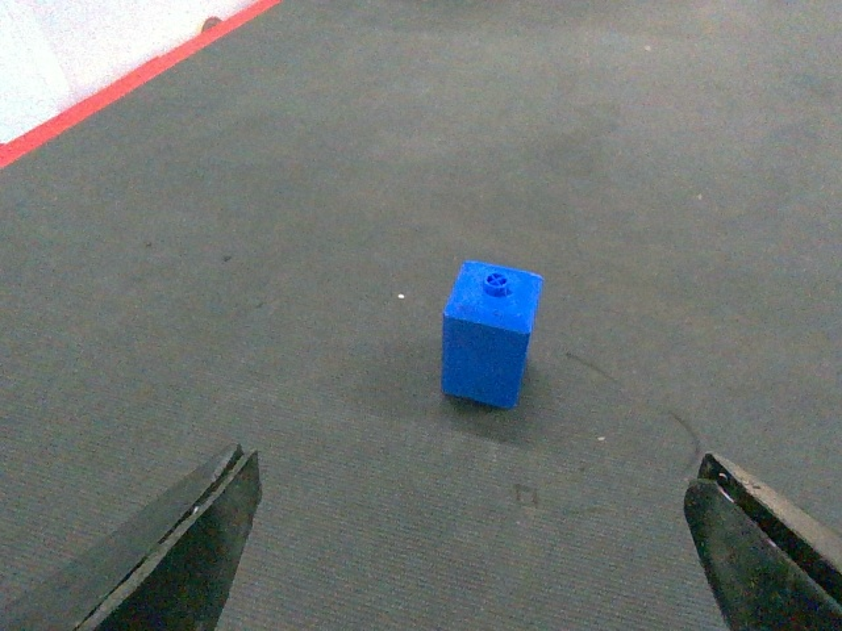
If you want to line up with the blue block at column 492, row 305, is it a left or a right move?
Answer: Right, that's it.
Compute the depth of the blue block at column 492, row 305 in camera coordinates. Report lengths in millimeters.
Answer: Somewhere near 277 mm.
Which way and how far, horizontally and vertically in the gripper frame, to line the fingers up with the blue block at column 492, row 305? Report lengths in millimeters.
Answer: The gripper should go 24 mm to the right and 61 mm down.
